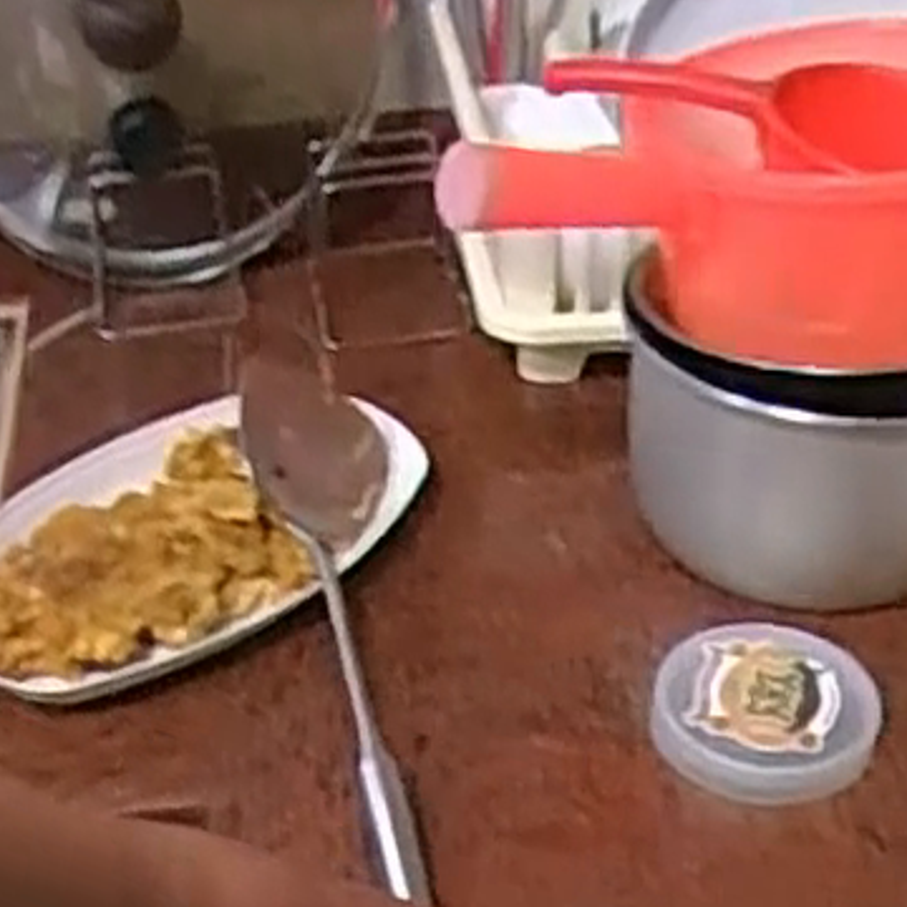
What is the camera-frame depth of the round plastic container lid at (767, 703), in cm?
77.2
